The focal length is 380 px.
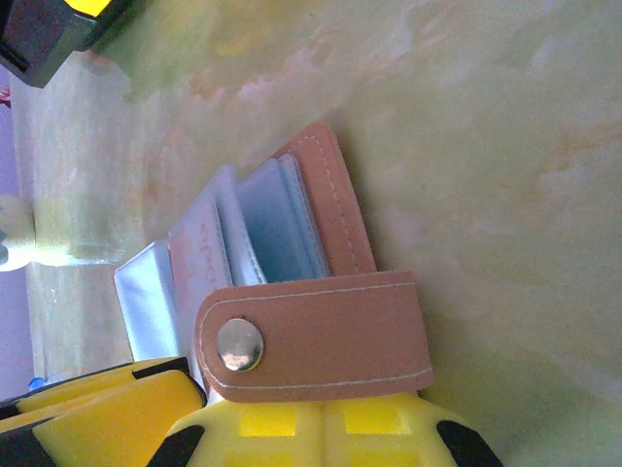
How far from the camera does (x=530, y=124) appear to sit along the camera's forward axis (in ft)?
0.210

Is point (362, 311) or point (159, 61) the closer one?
point (362, 311)

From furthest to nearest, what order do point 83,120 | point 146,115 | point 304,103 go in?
point 83,120, point 146,115, point 304,103

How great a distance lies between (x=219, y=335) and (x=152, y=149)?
0.446 feet

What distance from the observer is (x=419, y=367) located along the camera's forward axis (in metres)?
0.066

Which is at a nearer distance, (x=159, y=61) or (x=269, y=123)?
(x=269, y=123)

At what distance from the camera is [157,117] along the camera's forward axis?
6.73 inches

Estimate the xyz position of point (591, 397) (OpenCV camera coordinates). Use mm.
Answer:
(44, 26, 60)

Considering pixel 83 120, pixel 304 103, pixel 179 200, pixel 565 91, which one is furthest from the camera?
pixel 83 120

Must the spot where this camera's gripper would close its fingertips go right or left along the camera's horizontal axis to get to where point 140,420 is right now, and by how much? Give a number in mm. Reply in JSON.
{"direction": "left", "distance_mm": 50}

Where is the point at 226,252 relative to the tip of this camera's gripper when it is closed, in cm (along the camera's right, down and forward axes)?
(-2.4, -3.2, 0.4)

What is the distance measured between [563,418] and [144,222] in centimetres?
18.3

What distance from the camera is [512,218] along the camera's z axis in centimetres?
6.7

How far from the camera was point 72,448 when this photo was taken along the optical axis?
0.300 ft

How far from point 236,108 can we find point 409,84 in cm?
6.6

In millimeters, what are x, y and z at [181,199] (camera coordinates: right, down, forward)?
(-56, -14, 159)

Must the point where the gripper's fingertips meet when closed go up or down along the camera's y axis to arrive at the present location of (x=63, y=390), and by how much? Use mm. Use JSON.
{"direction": "down", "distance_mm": 19}

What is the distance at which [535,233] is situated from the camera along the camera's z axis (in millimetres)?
64

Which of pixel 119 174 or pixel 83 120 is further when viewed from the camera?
pixel 83 120

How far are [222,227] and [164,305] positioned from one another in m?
0.067

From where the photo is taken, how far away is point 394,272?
0.068 meters

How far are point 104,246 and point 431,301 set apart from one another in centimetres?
22.7

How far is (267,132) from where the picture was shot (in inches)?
4.52

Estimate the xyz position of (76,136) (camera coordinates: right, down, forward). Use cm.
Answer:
(-17.3, -7.1, 27.3)

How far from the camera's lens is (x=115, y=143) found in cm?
21.4

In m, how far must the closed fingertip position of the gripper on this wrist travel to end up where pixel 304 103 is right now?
0.073

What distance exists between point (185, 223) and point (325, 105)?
55 millimetres
